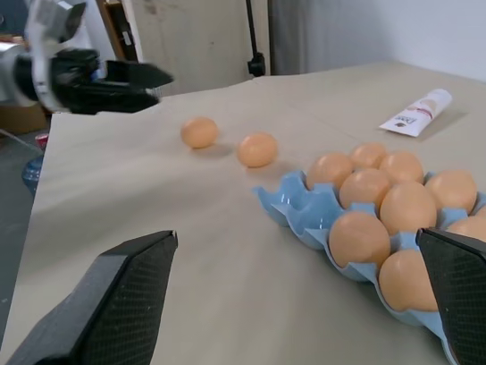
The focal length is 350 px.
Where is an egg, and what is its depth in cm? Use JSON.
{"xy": [358, 240], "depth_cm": 25.4}
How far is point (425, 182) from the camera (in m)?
0.344
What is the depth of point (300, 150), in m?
0.482
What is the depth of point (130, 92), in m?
0.360
